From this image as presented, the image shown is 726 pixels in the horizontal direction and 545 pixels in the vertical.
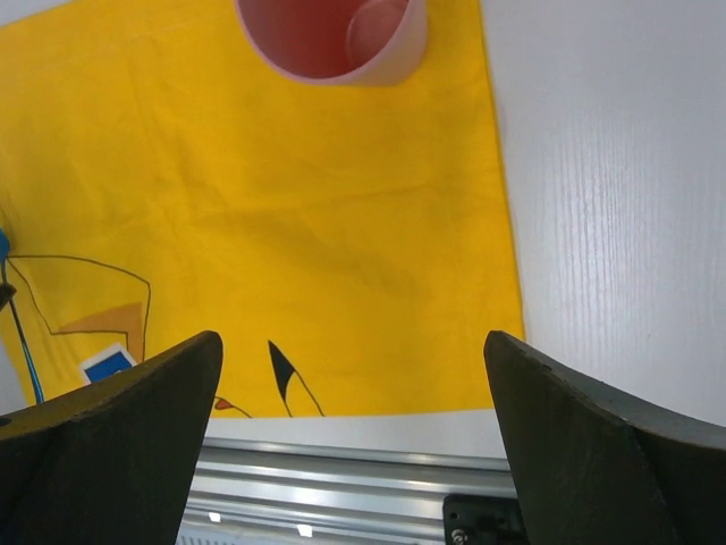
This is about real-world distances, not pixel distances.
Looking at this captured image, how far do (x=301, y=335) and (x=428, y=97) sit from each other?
219 millimetres

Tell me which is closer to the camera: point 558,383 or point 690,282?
point 558,383

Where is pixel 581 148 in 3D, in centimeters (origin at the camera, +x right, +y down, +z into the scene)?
(14.7, -8.6, 29.6)

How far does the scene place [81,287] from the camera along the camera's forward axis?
446 millimetres

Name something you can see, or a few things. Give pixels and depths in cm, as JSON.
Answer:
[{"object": "cup", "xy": [332, 40], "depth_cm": 30.4}]

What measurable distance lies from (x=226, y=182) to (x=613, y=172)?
0.292 metres

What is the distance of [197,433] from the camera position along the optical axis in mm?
127

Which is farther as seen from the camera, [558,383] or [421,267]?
[421,267]

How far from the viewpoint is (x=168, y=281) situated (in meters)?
0.413

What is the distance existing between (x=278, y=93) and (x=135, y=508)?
12.26 inches

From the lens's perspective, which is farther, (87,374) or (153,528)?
(87,374)

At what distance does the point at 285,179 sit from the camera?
35.6cm

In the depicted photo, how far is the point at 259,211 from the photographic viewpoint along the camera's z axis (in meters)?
0.369

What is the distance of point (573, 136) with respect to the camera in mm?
296

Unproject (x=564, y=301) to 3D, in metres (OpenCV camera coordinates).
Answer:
(0.148, 0.018, 0.326)

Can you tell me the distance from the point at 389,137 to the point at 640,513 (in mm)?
293

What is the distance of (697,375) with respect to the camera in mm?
315

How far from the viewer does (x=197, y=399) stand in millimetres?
127
